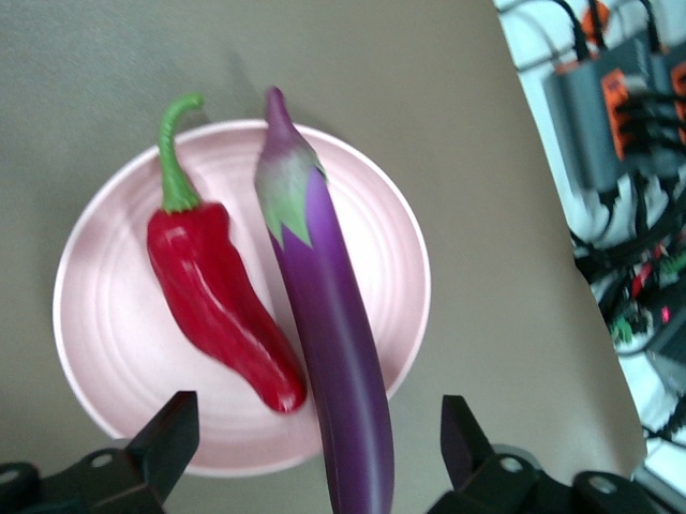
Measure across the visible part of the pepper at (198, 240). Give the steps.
True span ≈ 13.5 cm
Endpoints: (159, 134), (252, 387)
Span in the image = √((252 - 159)² + (387 - 134)²) = 270 px
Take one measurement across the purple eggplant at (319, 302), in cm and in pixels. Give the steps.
True span ≈ 3.5 cm
Endpoints: (292, 309), (359, 293)
Span in the image = √((359 - 292)² + (309 - 293)²) = 69 px
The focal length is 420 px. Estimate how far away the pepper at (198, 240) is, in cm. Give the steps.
Distance from the camera = focal length · true span / span in the image = 420 · 13.5 / 270 = 21.0 cm
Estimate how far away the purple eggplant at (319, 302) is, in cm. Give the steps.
Distance from the camera = focal length · true span / span in the image = 420 · 3.5 / 69 = 21.3 cm
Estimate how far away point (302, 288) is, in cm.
20.4
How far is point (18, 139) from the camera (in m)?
0.19
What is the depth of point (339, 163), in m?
0.23
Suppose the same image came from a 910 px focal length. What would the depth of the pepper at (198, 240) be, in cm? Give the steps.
Distance from the camera = focal length · true span / span in the image = 910 · 13.5 / 270 = 45.5 cm
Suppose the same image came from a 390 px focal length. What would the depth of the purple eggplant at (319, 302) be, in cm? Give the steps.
Distance from the camera = focal length · true span / span in the image = 390 · 3.5 / 69 = 19.8 cm
